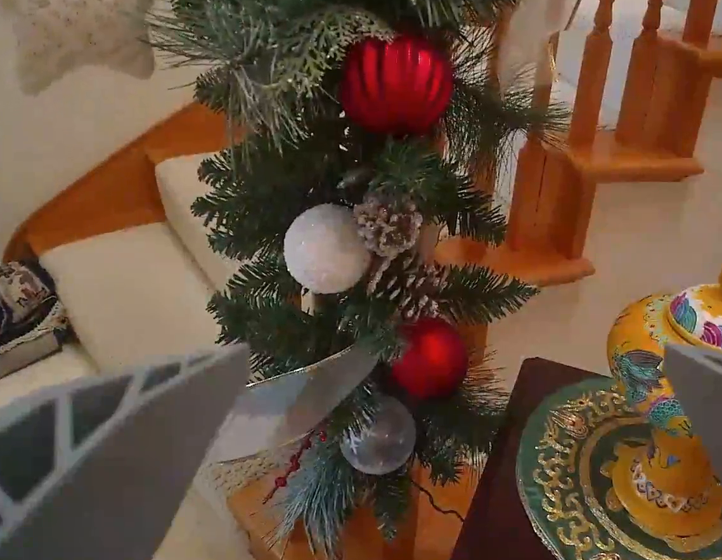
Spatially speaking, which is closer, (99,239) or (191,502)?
(191,502)

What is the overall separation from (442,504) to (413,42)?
0.849m

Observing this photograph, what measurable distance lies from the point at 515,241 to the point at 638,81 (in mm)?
356

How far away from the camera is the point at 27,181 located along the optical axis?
1.704m

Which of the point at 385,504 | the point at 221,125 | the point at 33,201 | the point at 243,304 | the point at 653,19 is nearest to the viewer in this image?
the point at 243,304

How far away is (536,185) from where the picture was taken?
1.042 metres

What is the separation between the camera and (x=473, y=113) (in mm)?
439

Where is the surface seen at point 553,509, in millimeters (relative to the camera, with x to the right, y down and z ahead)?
(144, 180, 473)

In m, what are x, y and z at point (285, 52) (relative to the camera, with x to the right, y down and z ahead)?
(-0.047, -0.131, 0.353)

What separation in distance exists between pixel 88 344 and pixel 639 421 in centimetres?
134.5

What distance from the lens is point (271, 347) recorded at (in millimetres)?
594

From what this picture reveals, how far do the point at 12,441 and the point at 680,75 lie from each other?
41.73 inches

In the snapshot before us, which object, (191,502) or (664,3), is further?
(191,502)

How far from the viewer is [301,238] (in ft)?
1.557

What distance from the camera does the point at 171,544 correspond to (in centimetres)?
122.6

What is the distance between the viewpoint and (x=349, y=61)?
15.39 inches

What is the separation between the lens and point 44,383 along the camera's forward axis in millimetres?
1566
